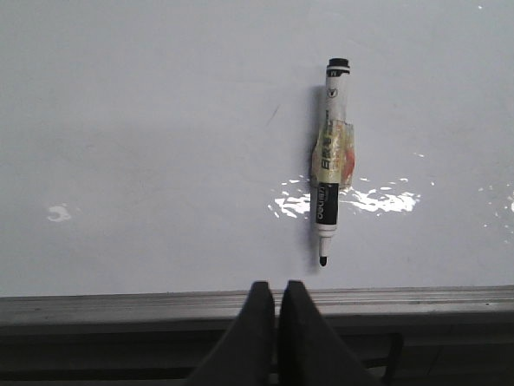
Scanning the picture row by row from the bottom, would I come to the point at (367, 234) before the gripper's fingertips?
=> No.
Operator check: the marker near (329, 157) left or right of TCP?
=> The side of the gripper that the marker near (329, 157) is on is the right.
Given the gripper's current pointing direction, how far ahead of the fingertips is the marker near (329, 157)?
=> Depth-wise, along the approach, the marker near (329, 157) lies in front of the fingers by 6.5 in.
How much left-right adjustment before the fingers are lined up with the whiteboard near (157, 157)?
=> Seen from the wrist camera, the whiteboard near (157, 157) is offset from the fingertips by 3.1 in left.
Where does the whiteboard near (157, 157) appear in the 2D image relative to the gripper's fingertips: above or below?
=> In the 2D image, the whiteboard near (157, 157) is above the gripper's fingertips.
